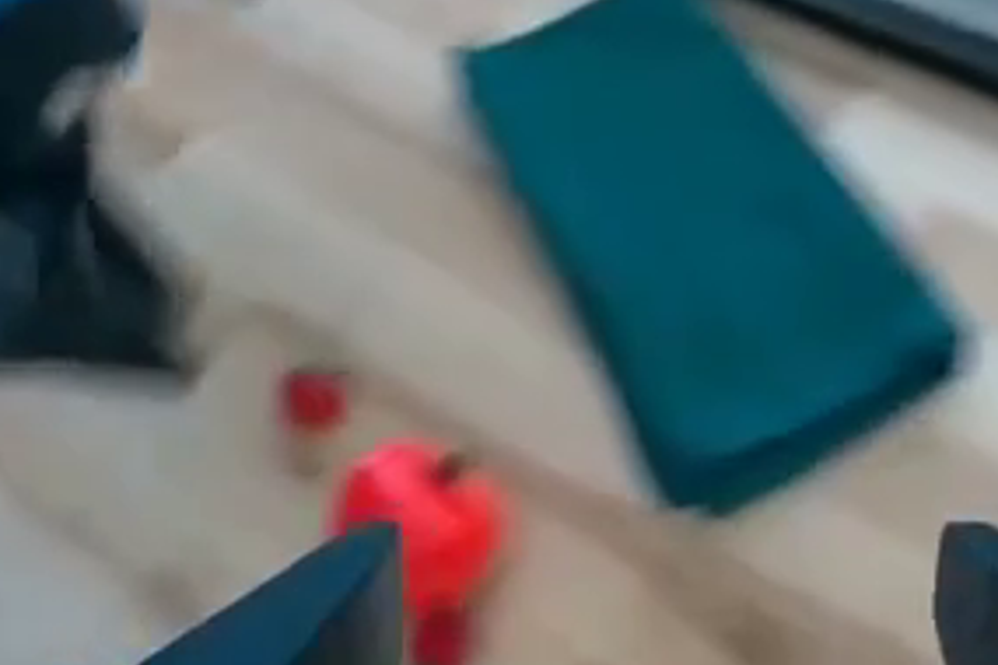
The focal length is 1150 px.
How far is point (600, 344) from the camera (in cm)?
42.5
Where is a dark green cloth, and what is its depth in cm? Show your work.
Position in the image: (765, 323)
Edge pixels: (571, 296), (828, 169)
Size in pixels = sqrt((828 - 571)^2 + (296 - 169)^2) = 287 px
Actual size ≈ 11.2 cm
Distance from the camera = focal length * actual size / size in pixels = 1150 * 11.2 / 287 = 44.9 cm
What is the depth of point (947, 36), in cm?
46.2
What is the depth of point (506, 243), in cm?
46.2
